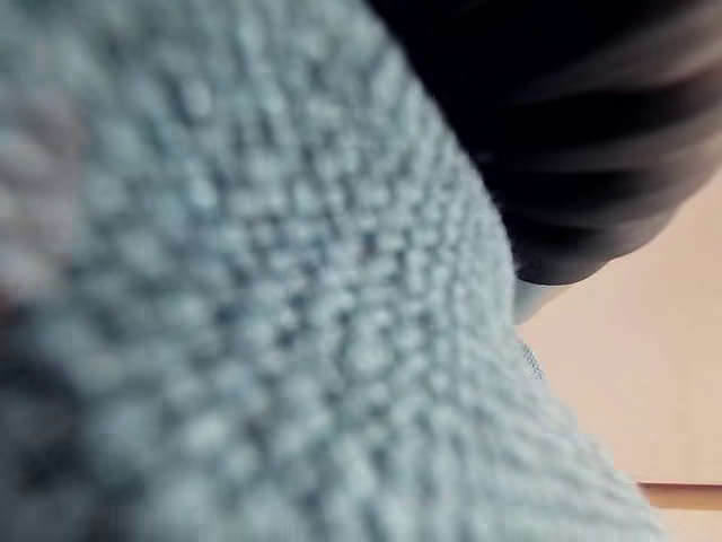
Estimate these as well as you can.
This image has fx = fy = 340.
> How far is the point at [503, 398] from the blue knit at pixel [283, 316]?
About 34 mm
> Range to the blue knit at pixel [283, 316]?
About 41 mm
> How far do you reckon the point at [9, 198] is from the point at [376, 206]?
About 40 mm
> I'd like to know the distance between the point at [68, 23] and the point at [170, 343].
About 34 mm
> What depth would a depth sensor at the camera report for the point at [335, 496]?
About 34 mm
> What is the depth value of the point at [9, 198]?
About 34 mm
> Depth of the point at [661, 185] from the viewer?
About 101 mm
